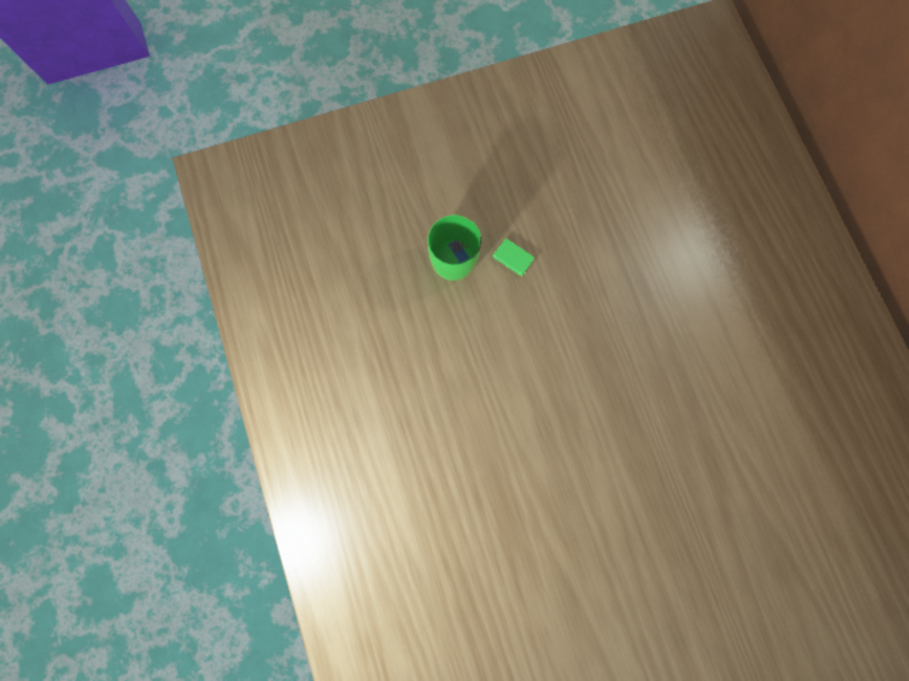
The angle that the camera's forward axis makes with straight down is 12 degrees.
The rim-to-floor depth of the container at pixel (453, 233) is 7.5 cm.
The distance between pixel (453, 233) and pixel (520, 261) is 10.4 cm.
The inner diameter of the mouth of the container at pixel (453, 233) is 6.8 cm.
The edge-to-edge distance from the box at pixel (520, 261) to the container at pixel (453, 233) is 2.5 cm.
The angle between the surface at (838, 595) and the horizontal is 0 degrees.
